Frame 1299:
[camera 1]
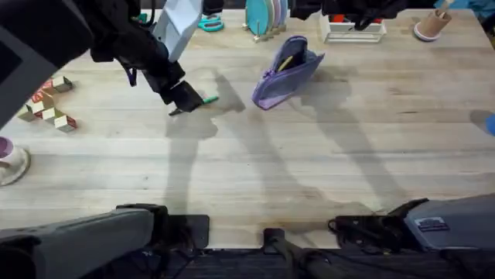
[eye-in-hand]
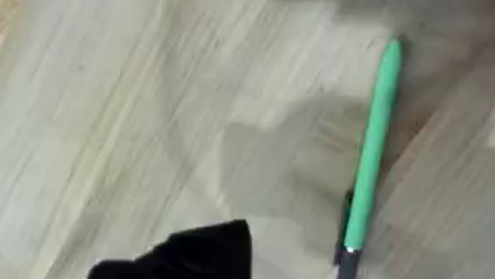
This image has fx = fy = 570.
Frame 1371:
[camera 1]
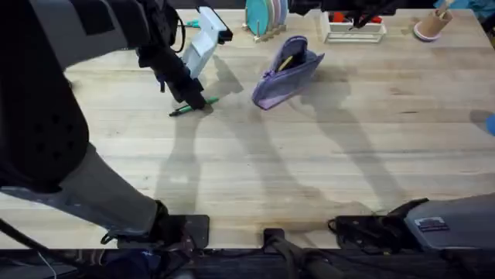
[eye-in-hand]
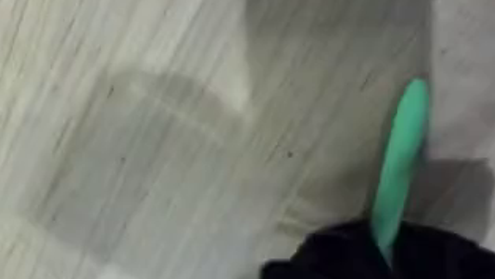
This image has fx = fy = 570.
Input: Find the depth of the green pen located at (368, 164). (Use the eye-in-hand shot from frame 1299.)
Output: That's 31 cm.
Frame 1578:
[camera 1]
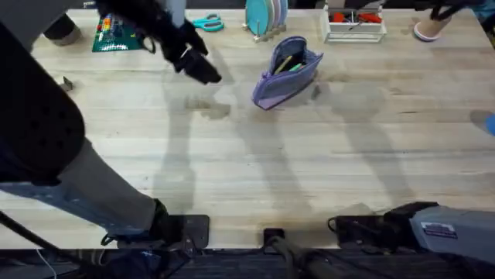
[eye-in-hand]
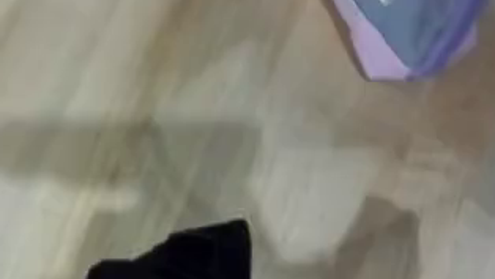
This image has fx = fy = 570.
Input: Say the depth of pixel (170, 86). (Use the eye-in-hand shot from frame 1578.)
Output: Roughly 32 cm from the viewpoint.
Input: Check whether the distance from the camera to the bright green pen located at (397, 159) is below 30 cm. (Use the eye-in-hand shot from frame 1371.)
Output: yes
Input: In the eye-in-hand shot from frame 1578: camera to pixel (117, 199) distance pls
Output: That's 30 cm.
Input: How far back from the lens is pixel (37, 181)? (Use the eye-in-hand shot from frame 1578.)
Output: 30 cm or so.
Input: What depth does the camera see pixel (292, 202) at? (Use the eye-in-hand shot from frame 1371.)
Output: It's about 20 cm away.
